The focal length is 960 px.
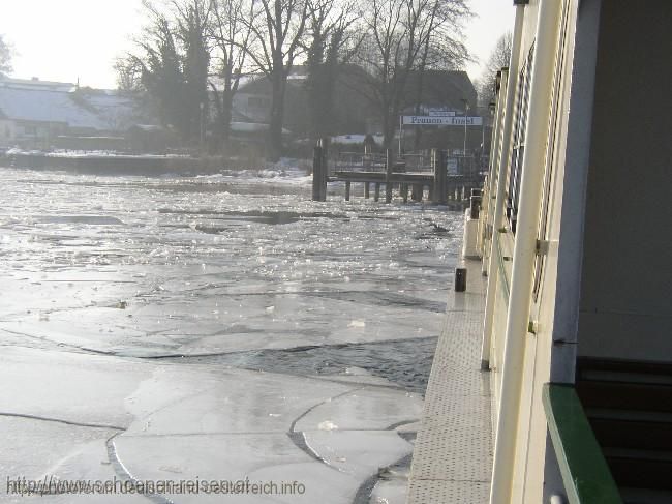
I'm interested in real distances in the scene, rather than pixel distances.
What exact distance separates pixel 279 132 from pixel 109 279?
61356 mm

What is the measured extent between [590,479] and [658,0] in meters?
2.60

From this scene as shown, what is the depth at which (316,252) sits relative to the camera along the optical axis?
653 inches

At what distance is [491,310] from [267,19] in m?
64.9

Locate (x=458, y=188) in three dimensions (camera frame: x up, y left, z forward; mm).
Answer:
(2748, -5339, 41750)

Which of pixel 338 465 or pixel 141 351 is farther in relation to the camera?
pixel 141 351

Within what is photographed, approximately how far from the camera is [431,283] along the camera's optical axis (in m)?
12.8

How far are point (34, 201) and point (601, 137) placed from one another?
2777 centimetres

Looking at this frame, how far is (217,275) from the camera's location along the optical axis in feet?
42.4

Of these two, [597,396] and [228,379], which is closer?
[597,396]

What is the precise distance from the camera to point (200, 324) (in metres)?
9.16

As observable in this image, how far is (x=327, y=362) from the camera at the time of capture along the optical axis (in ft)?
25.1

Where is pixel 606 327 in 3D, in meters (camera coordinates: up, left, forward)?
(-0.31, -1.12, 3.98)

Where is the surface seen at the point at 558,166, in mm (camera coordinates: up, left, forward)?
(222, -577, 2480)

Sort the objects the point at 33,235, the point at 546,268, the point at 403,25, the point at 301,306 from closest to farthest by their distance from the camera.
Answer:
the point at 546,268 → the point at 301,306 → the point at 33,235 → the point at 403,25

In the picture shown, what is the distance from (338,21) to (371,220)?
43.7 meters

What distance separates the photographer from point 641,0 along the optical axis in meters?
3.85

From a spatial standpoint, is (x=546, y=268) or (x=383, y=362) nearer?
(x=546, y=268)

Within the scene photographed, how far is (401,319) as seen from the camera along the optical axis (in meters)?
9.71

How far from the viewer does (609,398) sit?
347cm

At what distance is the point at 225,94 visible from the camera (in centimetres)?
7450

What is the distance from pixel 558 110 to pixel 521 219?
315 millimetres

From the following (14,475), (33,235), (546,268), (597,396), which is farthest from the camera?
(33,235)
